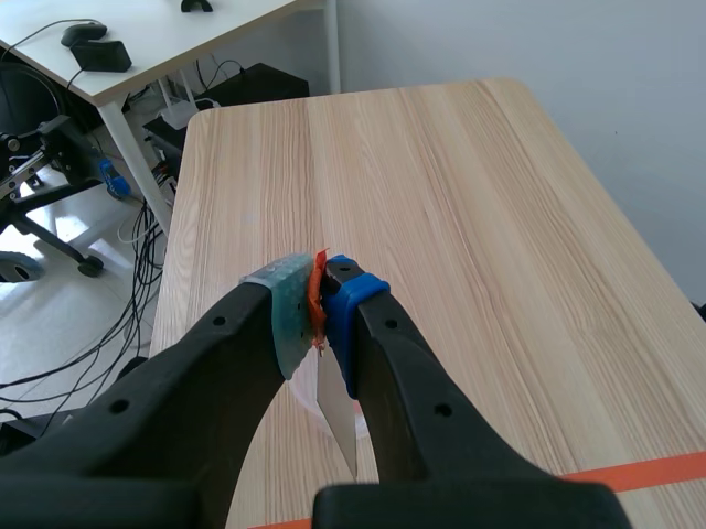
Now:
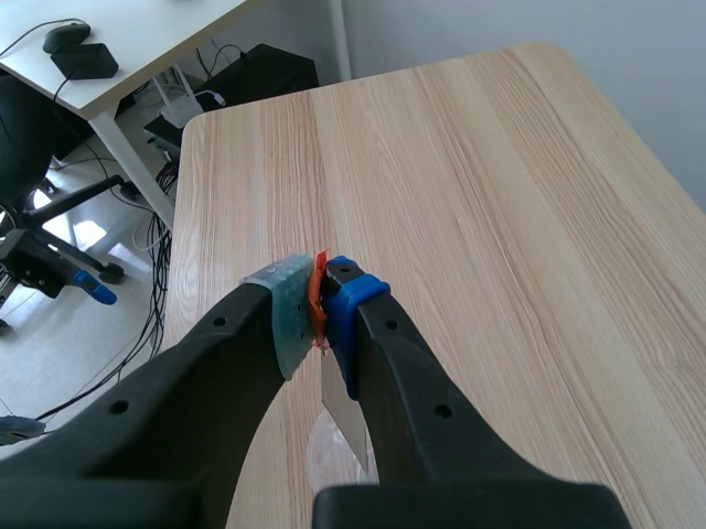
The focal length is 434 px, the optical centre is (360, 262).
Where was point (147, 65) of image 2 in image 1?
[158, 65]
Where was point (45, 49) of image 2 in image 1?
[63, 42]
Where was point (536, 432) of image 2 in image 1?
[479, 376]
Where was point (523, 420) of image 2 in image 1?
[469, 367]
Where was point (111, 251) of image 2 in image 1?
[93, 245]
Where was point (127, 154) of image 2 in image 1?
[129, 144]
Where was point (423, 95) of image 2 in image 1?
[404, 110]
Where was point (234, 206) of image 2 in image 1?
[232, 187]
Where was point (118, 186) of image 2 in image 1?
[105, 184]
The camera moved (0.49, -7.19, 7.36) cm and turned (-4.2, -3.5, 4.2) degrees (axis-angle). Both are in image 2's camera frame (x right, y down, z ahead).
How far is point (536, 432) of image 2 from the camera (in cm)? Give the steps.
Match in image 1: (479, 376)
Lens distortion: small
Without the rotation = (479, 376) rotated by (4.2, 3.5, -4.2) degrees = (513, 334)
Shift in y = 334 - 432 = -98 px
Pixels from centre = 334 - 262 = 72 px
Depth = (focal length · move down - pixels from centre · move ahead) / shift = (434 · (-7.19) - 72 · 7.36) / (-98) = (-3120.46 - 529.92) / (-98) = -3650.38 / (-98) = 37.2 cm
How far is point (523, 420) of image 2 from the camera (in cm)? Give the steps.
Match in image 1: (469, 367)
Lens distortion: small
Without the rotation = (469, 367) rotated by (4.2, 3.5, -4.2) degrees = (502, 326)
Shift in y = 326 - 420 = -94 px
Pixels from centre = 326 - 262 = 64 px
Depth = (focal length · move down - pixels from centre · move ahead) / shift = (434 · (-7.19) - 64 · 7.36) / (-94) = (-3120.46 - 471.04) / (-94) = -3591.5 / (-94) = 38.2 cm
